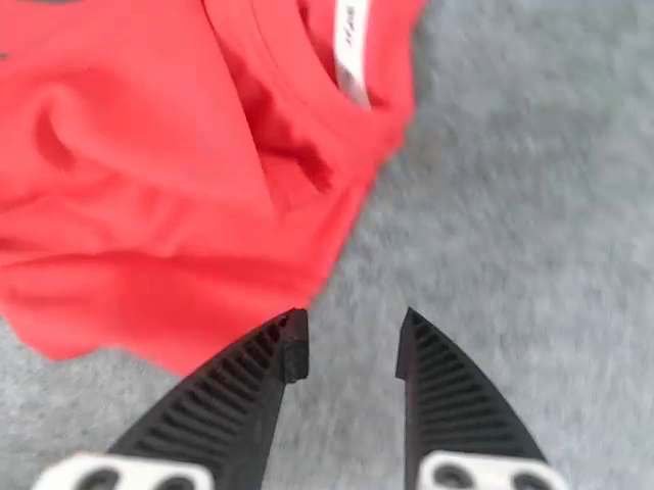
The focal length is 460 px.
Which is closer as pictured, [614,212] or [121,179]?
[121,179]

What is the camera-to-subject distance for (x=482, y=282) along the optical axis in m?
0.20

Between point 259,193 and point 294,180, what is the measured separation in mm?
18

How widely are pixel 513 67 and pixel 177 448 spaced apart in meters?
0.17

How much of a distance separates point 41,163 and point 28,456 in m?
0.14

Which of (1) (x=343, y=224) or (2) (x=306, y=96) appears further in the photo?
(1) (x=343, y=224)

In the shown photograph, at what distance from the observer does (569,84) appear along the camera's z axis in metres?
0.18

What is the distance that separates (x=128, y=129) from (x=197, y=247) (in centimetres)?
4.9

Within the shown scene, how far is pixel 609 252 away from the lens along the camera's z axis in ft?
0.66

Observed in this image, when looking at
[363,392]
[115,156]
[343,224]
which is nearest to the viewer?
[115,156]

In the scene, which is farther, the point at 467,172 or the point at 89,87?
the point at 467,172

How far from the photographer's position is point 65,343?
0.16 meters

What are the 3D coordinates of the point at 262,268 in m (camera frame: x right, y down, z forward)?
(-0.030, 0.009, 0.181)

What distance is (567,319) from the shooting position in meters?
0.21

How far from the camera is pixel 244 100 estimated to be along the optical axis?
0.532 ft

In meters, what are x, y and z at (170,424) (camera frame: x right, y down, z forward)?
(-0.031, 0.033, 0.085)

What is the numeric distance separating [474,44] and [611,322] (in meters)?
0.14

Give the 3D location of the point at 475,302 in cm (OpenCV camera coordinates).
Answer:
(6.1, 2.5, 20.4)

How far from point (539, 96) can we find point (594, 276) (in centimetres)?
8.4

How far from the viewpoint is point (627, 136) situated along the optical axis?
18.8cm

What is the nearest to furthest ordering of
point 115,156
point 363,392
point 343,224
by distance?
1. point 115,156
2. point 343,224
3. point 363,392

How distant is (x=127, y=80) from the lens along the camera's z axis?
0.509 ft

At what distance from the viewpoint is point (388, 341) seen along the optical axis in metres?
0.21
